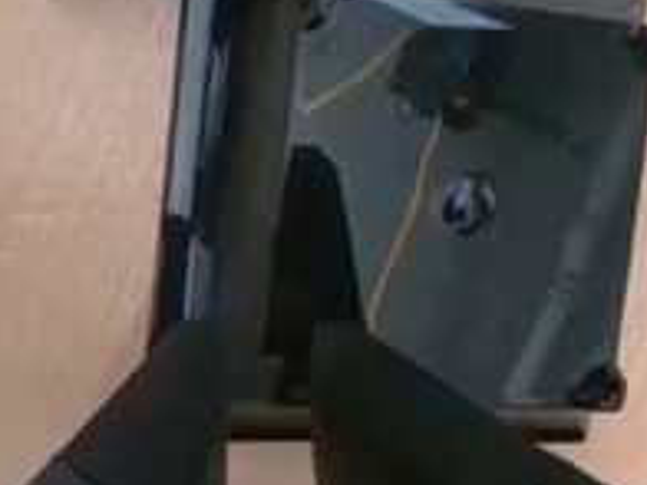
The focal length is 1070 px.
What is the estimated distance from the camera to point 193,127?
12.1 centimetres

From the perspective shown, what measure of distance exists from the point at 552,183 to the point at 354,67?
0.030 m

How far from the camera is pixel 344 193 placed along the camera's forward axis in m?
0.126

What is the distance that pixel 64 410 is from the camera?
122mm

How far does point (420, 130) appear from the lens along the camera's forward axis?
0.423 feet

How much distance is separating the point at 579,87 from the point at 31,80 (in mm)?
67

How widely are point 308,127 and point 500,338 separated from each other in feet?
0.120

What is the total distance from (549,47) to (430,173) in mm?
22

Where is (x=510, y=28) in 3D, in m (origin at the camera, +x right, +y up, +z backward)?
(0.022, 0.026, -0.133)

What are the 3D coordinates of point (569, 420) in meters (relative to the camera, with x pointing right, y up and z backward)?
(0.031, -0.023, -0.146)

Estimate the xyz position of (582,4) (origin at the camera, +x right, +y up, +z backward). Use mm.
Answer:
(31, 29, -138)

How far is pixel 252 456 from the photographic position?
0.439ft

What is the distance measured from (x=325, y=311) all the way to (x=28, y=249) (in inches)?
1.37

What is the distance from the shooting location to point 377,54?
0.126 meters

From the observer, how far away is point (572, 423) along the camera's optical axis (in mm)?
146

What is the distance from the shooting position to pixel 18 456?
121mm

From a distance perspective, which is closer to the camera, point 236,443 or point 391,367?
point 391,367

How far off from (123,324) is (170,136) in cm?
2.2

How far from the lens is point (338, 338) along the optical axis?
101 millimetres

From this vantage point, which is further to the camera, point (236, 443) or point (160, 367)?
point (236, 443)
